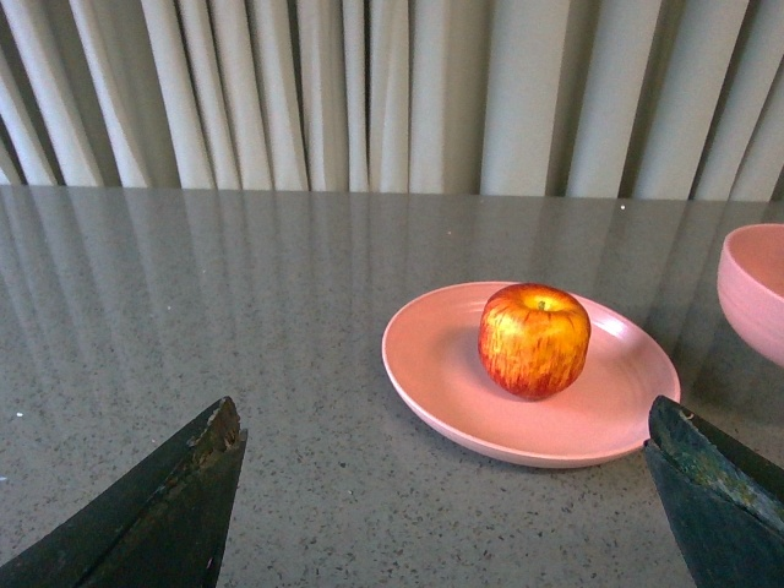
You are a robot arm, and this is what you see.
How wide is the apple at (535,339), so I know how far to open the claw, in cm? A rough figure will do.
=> 7 cm
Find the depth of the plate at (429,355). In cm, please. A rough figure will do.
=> 36 cm
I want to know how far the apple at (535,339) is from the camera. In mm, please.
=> 289 mm
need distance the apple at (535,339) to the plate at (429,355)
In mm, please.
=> 93 mm
